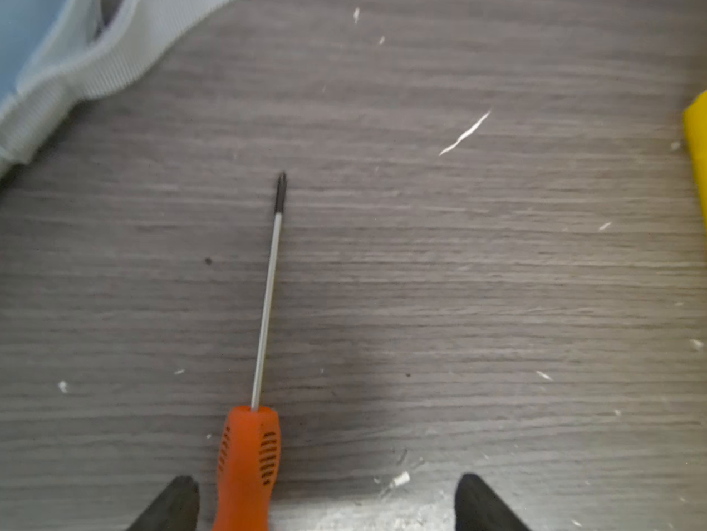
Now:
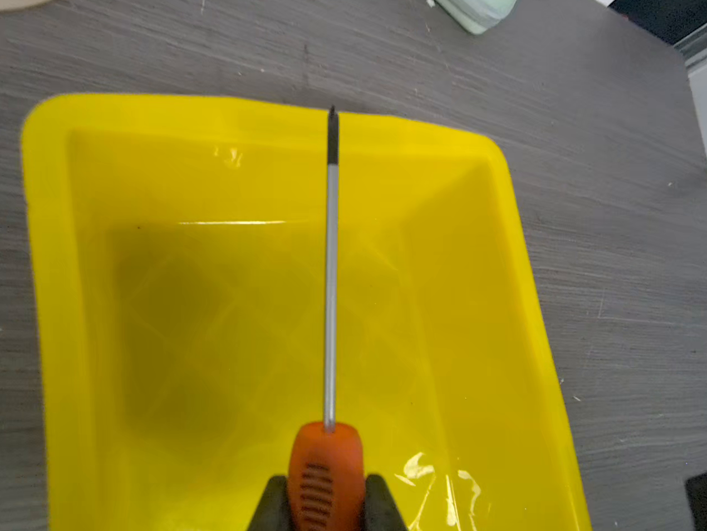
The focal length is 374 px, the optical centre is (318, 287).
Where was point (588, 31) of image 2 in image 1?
out of view
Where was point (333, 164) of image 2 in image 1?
moved
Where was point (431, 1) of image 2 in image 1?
out of view
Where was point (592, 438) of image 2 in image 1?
out of view
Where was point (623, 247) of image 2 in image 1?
out of view
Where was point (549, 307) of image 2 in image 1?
out of view
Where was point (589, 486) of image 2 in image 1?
out of view
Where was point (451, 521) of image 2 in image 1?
out of view
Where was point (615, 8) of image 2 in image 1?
out of view
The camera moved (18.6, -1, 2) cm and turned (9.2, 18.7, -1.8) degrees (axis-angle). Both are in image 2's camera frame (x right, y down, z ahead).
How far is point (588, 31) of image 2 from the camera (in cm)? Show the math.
In image 1: out of view, so can't triangulate
Depth by eye ≈ 41.5 cm
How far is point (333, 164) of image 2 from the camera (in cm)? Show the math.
In image 1: it moved, so can't triangulate
Depth by eye ≈ 8.5 cm
